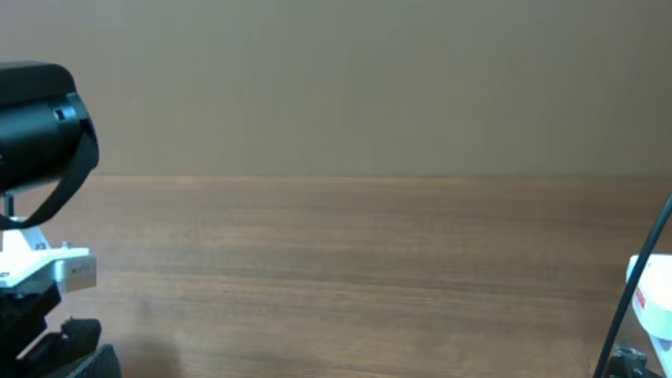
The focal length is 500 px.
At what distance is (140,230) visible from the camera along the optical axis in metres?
0.573

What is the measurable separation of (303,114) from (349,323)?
0.323 metres

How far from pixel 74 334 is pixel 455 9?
472 mm

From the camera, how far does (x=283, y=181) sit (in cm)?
66.2

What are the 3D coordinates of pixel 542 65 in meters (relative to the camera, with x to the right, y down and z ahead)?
(0.233, -0.139, 0.547)

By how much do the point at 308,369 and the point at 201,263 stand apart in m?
0.190

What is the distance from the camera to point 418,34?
563mm

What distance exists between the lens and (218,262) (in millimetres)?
492

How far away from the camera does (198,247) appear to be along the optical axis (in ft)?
1.723

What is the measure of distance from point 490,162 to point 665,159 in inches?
7.87

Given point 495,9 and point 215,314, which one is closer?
point 215,314

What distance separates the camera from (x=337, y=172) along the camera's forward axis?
2.171 feet

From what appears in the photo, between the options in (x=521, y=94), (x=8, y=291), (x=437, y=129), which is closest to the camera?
(x=8, y=291)

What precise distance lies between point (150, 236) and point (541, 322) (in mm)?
411

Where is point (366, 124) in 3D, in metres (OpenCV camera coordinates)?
(0.039, -0.080, 0.623)

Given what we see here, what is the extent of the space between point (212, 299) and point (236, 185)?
0.809ft

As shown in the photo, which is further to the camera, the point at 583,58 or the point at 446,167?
the point at 446,167

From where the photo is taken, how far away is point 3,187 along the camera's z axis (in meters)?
0.262

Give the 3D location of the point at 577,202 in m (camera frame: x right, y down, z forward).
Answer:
(0.265, 0.015, 0.529)

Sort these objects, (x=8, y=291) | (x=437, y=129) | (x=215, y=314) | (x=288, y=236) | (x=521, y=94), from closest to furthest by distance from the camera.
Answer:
(x=8, y=291), (x=215, y=314), (x=288, y=236), (x=521, y=94), (x=437, y=129)

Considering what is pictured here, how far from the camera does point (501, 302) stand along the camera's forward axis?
1.287ft

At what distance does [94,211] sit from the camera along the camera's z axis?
63.5cm

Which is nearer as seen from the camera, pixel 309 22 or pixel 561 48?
pixel 561 48
